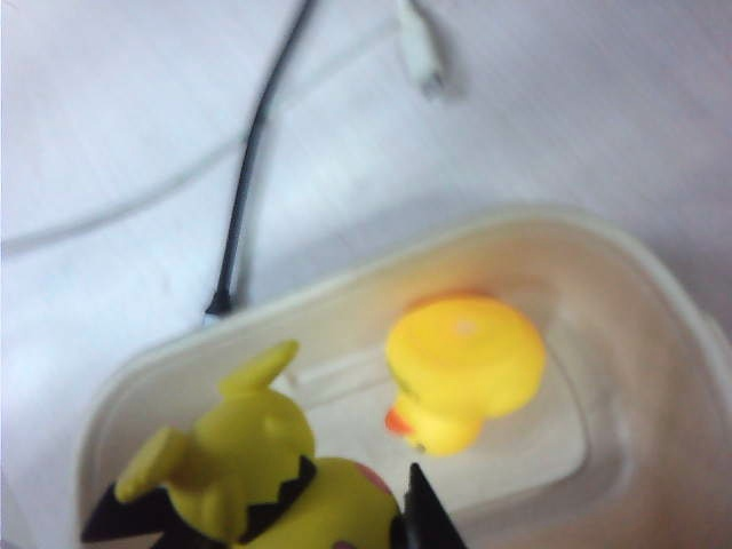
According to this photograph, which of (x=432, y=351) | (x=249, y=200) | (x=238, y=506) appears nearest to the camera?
(x=238, y=506)

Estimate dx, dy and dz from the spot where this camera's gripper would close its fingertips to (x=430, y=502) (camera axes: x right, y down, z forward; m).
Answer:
(0.018, 0.001, -0.010)

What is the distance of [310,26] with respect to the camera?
22.2 centimetres

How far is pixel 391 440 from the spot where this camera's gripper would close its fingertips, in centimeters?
9.7

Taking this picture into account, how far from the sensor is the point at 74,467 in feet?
0.54

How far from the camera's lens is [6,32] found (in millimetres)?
267

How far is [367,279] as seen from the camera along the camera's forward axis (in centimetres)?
15.8

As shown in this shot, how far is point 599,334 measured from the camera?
175 mm

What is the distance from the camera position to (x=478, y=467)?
180 mm

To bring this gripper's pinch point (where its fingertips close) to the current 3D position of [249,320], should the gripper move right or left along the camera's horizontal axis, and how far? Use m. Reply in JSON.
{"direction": "left", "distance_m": 0.030}

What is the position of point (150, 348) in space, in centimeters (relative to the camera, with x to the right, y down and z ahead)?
(-9.3, 3.2, 21.8)

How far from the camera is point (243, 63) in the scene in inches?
8.96

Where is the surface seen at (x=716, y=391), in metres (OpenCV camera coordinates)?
(0.109, 0.038, 0.165)

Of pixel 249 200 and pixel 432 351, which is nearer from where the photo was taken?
pixel 432 351

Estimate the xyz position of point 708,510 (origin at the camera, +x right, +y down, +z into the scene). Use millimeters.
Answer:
(103, 73, 160)

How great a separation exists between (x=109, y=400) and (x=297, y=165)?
0.364ft

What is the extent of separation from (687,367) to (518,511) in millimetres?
72

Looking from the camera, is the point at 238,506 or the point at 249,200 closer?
the point at 238,506

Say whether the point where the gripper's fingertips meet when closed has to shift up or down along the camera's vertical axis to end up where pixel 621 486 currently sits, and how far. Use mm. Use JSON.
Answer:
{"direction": "down", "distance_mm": 31}

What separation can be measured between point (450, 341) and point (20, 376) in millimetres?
199

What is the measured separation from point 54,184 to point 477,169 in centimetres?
19.4

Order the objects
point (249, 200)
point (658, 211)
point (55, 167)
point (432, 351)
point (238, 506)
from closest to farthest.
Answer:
point (238, 506), point (432, 351), point (658, 211), point (249, 200), point (55, 167)

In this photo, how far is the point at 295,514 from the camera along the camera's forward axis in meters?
0.08

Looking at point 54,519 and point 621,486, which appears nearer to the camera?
point 621,486

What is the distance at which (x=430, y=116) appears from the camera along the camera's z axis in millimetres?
203

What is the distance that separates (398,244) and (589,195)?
7.0 centimetres

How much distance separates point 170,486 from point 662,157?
18.0cm
